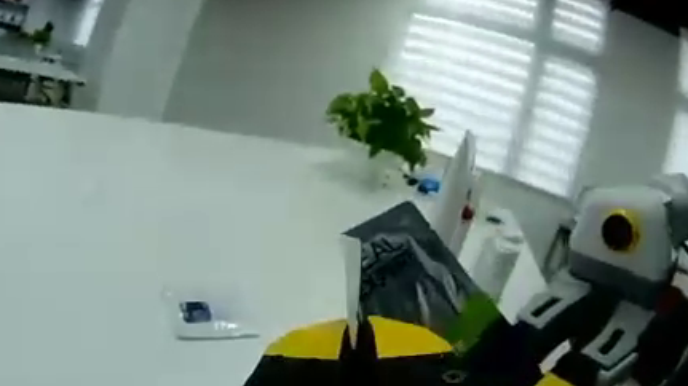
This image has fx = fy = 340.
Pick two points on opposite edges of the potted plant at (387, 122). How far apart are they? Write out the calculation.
Actual size ≈ 33.2 cm
Edge pixels: (347, 92), (425, 151)
Apparent size = √((425 − 347)² + (151 − 92)²) = 98 px
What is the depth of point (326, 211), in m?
0.64
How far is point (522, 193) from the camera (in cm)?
224.6
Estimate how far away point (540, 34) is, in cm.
220.4
